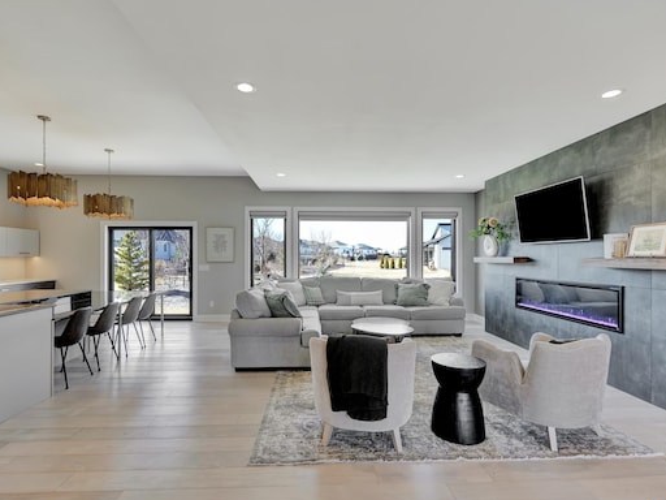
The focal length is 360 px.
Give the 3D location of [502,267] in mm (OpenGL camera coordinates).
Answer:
(2589, -274, -5565)

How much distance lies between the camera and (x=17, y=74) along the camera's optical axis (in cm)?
310

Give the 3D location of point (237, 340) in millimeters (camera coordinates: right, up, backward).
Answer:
(-1087, -1032, -4125)

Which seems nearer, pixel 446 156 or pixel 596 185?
pixel 596 185

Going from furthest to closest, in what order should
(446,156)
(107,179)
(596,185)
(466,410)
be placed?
(107,179)
(446,156)
(596,185)
(466,410)

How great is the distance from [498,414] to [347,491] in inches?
61.7

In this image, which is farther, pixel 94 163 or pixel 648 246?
pixel 94 163

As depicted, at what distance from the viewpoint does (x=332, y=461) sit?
228 centimetres

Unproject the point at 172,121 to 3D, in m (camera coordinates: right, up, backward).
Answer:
(-1.86, 1.48, -4.22)

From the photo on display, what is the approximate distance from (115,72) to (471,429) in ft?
12.8

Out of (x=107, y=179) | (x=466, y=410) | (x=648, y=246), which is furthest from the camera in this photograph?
(x=107, y=179)

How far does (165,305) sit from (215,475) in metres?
5.70

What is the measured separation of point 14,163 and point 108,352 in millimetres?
3804

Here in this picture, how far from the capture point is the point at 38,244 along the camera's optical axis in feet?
22.6

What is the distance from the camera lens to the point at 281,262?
7295mm

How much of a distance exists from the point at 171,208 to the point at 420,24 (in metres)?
6.25

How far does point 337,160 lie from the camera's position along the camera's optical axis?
16.0ft

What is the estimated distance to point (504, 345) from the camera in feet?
16.9

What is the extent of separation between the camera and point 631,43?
2150 mm

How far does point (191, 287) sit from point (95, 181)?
270 centimetres

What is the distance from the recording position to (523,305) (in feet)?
16.5

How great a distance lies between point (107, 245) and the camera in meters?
6.99

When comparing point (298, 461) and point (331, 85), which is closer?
point (298, 461)
